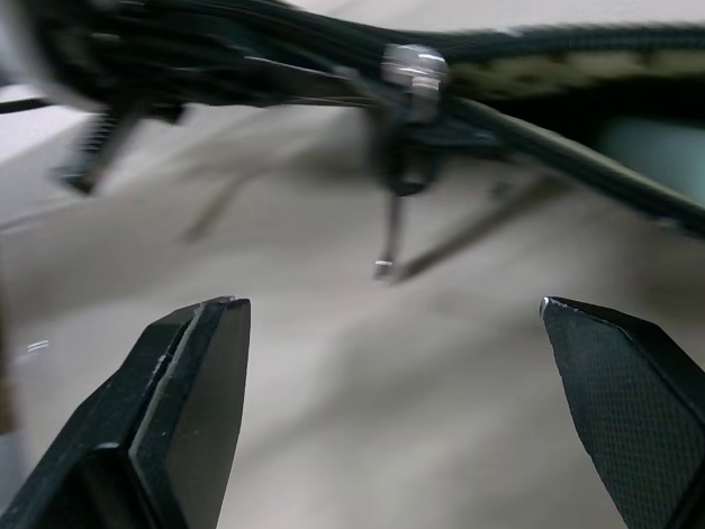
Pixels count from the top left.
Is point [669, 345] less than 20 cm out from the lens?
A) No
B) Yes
B)
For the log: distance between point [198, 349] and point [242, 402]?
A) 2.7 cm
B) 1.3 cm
A)
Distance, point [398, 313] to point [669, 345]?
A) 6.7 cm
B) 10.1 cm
B)
